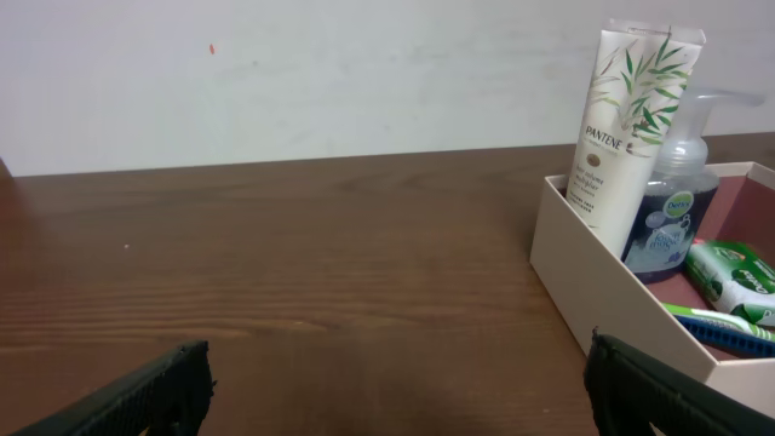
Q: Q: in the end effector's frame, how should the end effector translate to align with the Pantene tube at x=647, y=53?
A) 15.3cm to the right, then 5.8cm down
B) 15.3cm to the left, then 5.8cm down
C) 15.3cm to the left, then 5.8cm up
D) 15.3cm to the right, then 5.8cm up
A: D
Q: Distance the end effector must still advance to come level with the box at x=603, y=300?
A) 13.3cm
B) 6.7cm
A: A
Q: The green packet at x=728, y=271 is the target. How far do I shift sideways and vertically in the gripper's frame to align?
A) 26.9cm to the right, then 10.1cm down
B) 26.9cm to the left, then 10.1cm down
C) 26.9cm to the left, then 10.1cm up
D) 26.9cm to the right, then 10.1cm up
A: A
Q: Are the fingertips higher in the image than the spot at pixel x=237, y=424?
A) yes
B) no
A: A
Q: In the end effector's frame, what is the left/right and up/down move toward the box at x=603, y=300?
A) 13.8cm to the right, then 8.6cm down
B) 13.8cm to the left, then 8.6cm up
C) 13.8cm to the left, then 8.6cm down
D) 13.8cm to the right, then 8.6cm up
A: A
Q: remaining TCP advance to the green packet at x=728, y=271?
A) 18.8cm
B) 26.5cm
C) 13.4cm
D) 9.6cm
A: A
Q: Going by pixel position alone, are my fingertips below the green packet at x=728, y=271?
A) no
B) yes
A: B
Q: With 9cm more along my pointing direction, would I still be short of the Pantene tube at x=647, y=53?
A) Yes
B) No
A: A
